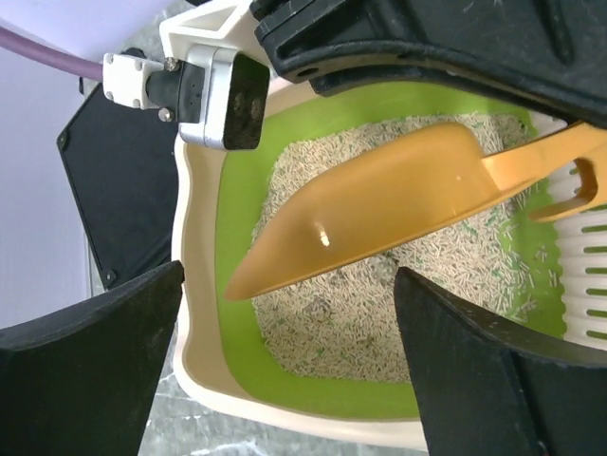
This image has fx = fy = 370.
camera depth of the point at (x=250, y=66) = 6.0 inches
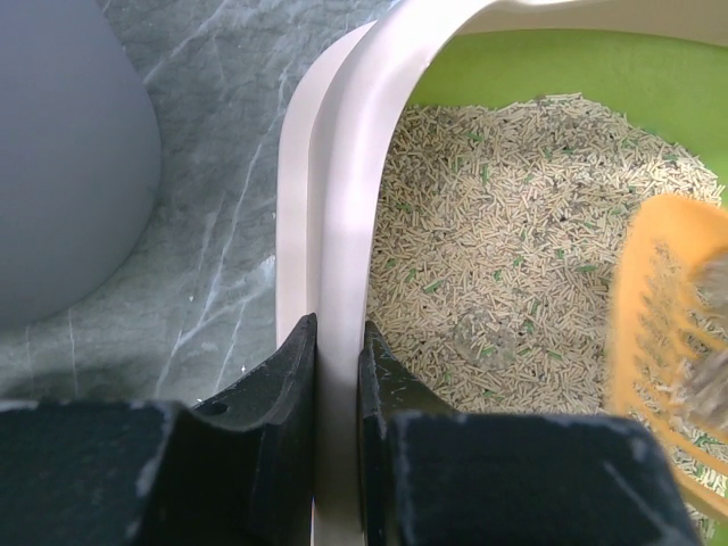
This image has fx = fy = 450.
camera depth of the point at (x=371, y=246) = 4.7 inches
